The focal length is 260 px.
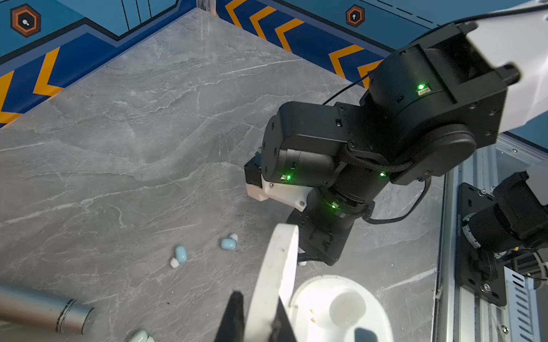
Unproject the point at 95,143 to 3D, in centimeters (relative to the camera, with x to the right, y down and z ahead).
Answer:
(-29.9, -4.4, 41.1)

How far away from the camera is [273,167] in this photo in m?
0.220

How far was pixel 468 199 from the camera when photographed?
1.678 feet

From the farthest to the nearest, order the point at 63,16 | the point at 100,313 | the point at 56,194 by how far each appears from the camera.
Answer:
1. the point at 63,16
2. the point at 56,194
3. the point at 100,313

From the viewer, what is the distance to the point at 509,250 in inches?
17.53

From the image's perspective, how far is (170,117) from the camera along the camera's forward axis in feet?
1.549

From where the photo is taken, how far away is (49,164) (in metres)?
0.375

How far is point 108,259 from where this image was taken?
330mm

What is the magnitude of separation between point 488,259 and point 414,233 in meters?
0.109

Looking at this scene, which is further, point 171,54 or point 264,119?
point 171,54

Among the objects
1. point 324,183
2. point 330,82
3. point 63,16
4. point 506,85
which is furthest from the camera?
point 330,82

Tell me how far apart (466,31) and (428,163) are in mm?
91

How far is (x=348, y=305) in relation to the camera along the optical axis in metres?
0.116

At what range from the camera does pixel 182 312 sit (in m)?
0.320

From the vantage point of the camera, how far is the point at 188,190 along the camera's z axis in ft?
1.328

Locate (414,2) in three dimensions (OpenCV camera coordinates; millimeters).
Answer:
(293, -331, 553)

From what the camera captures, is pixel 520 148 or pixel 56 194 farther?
pixel 520 148

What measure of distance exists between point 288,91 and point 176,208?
1.134ft

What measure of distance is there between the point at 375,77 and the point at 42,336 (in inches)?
16.64

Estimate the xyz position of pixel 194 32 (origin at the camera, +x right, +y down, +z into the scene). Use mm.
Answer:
(-204, -329, 628)

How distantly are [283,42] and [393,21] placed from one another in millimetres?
280

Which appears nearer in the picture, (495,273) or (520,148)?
(495,273)

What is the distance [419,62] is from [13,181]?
517mm
